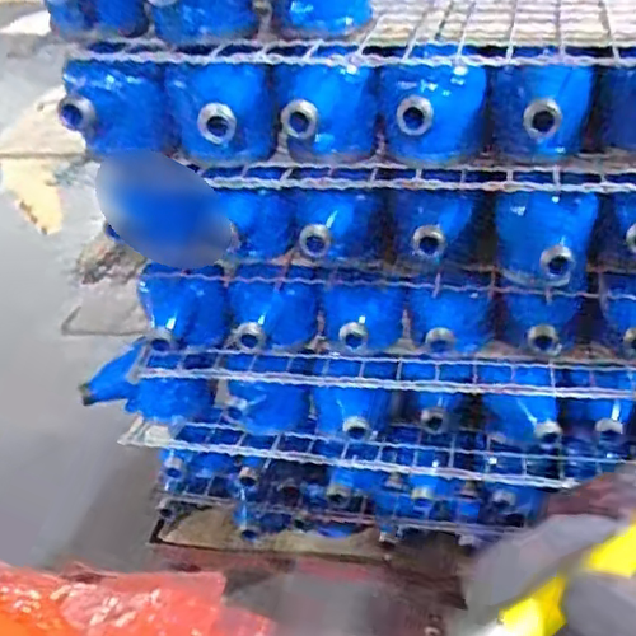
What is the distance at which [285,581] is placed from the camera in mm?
882

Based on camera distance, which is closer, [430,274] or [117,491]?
[430,274]

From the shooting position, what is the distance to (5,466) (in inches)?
50.67

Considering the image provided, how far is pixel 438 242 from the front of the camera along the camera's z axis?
0.59 meters

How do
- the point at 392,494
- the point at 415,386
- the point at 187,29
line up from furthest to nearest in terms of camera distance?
the point at 392,494 > the point at 415,386 > the point at 187,29

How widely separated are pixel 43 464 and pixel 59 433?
58 millimetres

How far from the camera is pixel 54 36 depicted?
616 millimetres

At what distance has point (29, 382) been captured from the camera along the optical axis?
1.31 metres

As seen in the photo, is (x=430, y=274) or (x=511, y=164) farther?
(x=430, y=274)

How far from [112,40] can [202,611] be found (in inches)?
17.44

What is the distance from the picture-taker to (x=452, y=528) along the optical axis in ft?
2.51

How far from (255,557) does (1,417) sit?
63.7cm

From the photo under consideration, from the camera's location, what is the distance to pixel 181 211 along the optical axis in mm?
659

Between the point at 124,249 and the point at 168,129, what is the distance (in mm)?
153

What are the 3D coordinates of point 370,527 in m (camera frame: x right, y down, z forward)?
(0.060, 0.237, 0.820)

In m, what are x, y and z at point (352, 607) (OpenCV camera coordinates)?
(0.042, 0.353, 0.879)

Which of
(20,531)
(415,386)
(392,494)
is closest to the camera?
(415,386)

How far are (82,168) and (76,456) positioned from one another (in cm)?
76.2

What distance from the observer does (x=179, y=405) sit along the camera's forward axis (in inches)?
30.65

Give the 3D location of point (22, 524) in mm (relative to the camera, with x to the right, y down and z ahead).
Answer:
(-481, 341, 1255)

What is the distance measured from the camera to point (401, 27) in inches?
22.89

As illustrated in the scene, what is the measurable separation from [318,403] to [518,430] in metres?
0.21

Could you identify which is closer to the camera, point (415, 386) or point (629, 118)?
point (629, 118)
